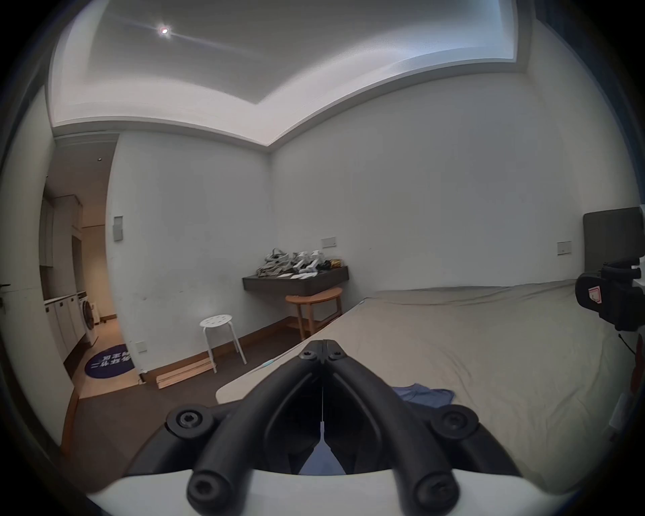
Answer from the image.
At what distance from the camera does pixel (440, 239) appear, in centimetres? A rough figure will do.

130 centimetres

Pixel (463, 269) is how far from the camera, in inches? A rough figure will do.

48 inches

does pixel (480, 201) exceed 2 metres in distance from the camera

no

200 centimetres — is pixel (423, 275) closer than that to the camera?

yes

